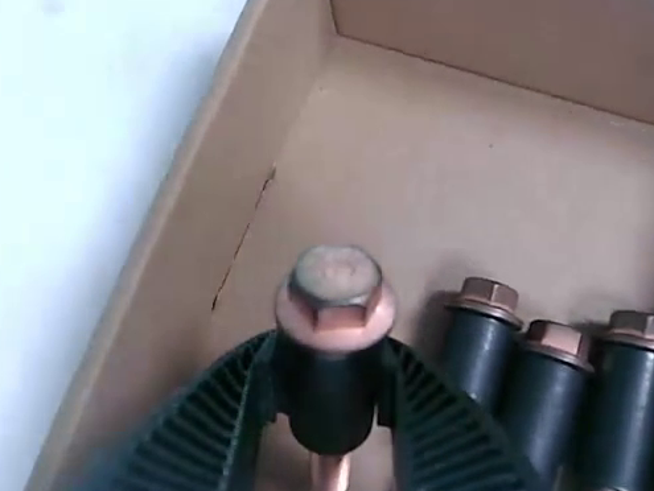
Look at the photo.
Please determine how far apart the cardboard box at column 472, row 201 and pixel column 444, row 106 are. 0.035 meters
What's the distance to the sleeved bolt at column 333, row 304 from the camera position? 0.102 meters
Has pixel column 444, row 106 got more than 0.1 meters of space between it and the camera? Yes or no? yes
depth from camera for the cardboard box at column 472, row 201 0.185 meters
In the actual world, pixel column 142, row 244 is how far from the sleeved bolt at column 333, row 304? 0.056 meters
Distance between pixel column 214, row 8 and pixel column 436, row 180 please 0.104 meters
